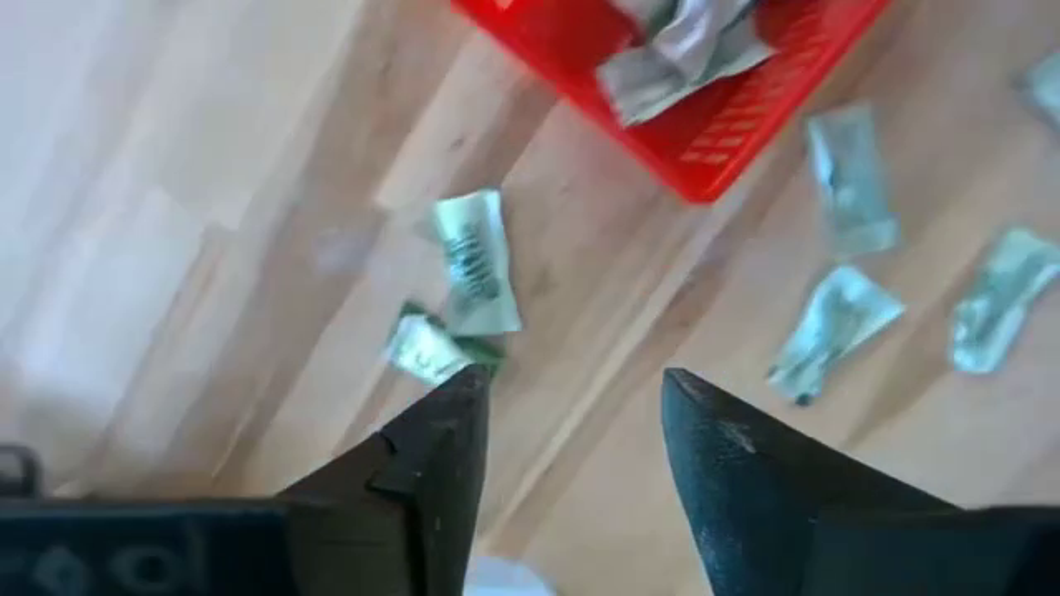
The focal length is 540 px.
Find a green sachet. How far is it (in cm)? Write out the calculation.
Pixel: (1021, 267)
Edges: (972, 285), (1023, 318)
Size in pixels = sqrt((1023 - 972)**2 + (318 - 285)**2) = 61 px
Real size ~ 2.5 cm
Depth = focal length * real size / size in pixels = 540 * 2.5 / 61 = 22.1 cm
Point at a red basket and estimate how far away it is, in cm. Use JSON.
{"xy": [708, 134], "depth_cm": 20.5}
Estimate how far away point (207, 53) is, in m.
0.226
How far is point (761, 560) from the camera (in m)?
0.069
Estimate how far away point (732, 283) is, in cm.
23.2
